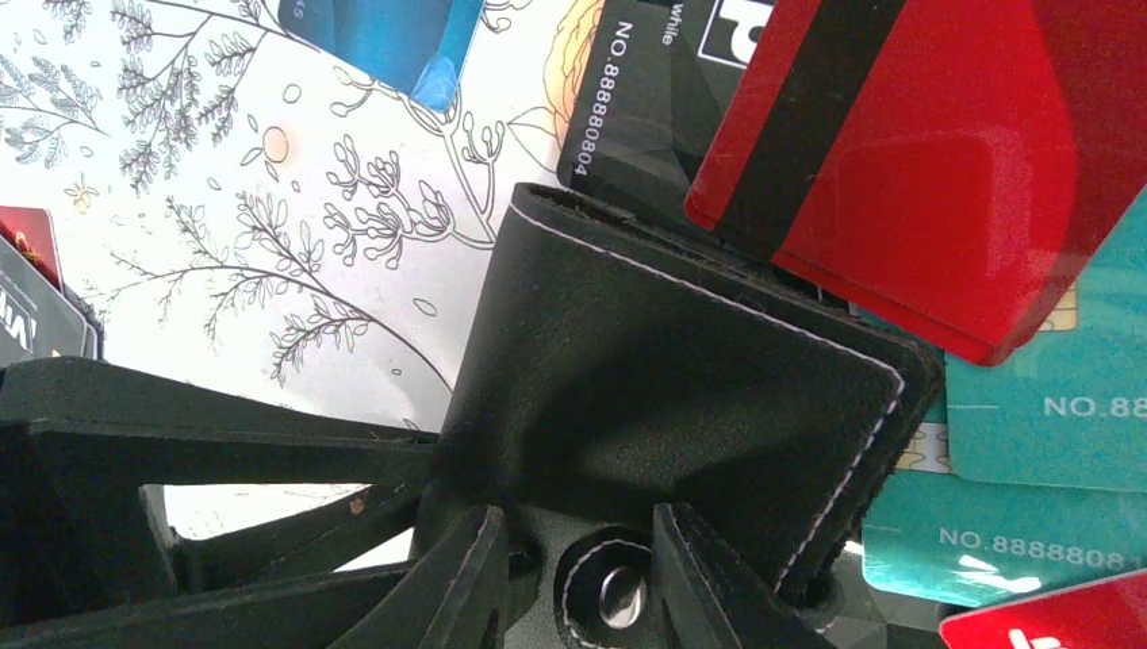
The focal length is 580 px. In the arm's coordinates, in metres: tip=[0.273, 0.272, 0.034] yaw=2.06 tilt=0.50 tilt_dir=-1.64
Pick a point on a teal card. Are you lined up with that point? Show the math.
Teal card: pixel (973, 544)
Where the gripper would land: (596, 526)
Error right in the picture ≈ 0.057 m
Error up in the picture ≈ -0.002 m
Picture right, in the arm's axes = (cos(yaw), sin(yaw)) = (cos(2.06), sin(2.06)) = (-0.470, 0.883)
Picture up, in the arm's axes = (-sin(yaw), cos(yaw)) = (-0.883, -0.470)
Move = error right × picture right + error up × picture up = 0.057 × (-0.470, 0.883) + (-0.002) × (-0.883, -0.470) = (-0.025, 0.051) m
Target = tip + move = (0.273, 0.272) + (-0.025, 0.051) = (0.248, 0.323) m
Length of the move = √((-0.025)² + 0.051²) = 0.057 m
Lined up (within 0.02 m)? 0.057 ≥ 0.02, so no
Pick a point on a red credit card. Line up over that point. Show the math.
Red credit card: pixel (925, 165)
Where the gripper would land: (596, 526)
Error right in the picture ≈ 0.045 m
Error up in the picture ≈ 0.057 m
Picture right, in the arm's axes = (cos(yaw), sin(yaw)) = (cos(2.06), sin(2.06)) = (-0.470, 0.883)
Picture up, in the arm's axes = (-sin(yaw), cos(yaw)) = (-0.883, -0.470)
Move = error right × picture right + error up × picture up = 0.045 × (-0.470, 0.883) + 0.057 × (-0.883, -0.470) = (-0.071, 0.013) m
Target = tip + move = (0.273, 0.272) + (-0.071, 0.013) = (0.202, 0.285) m
Length of the move = √((-0.071)² + 0.013²) = 0.072 m
Lined up to begin with (within 0.02 m)? 0.072 ≥ 0.02, so no
